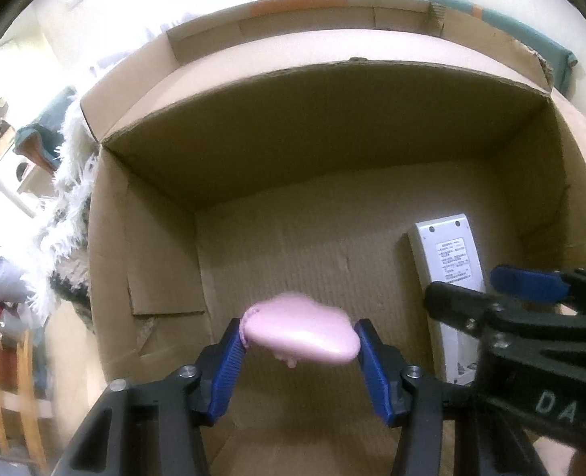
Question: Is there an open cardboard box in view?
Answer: Yes.

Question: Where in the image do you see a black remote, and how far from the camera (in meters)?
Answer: Not found.

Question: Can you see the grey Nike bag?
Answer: No.

